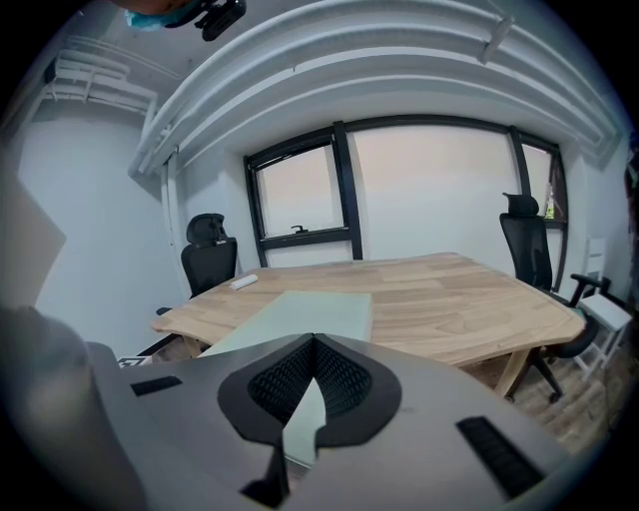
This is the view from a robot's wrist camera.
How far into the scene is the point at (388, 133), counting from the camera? Approximately 86.2cm.
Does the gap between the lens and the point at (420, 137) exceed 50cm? Yes.
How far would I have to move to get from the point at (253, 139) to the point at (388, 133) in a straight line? About 103.9cm.
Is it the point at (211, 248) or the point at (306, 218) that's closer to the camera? the point at (211, 248)
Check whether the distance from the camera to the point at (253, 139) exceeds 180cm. No.
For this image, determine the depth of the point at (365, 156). About 95.6cm from the camera.
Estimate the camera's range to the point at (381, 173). Roughly 95.3cm.
